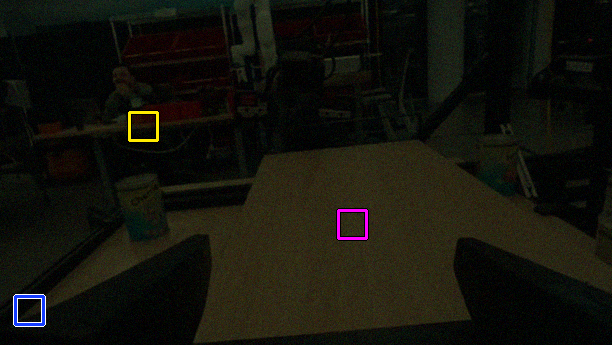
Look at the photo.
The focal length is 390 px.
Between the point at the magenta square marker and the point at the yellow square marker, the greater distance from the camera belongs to the point at the yellow square marker.
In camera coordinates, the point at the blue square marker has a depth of 1.5 ft.
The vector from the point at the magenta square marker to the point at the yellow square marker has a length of 10.9 ft.
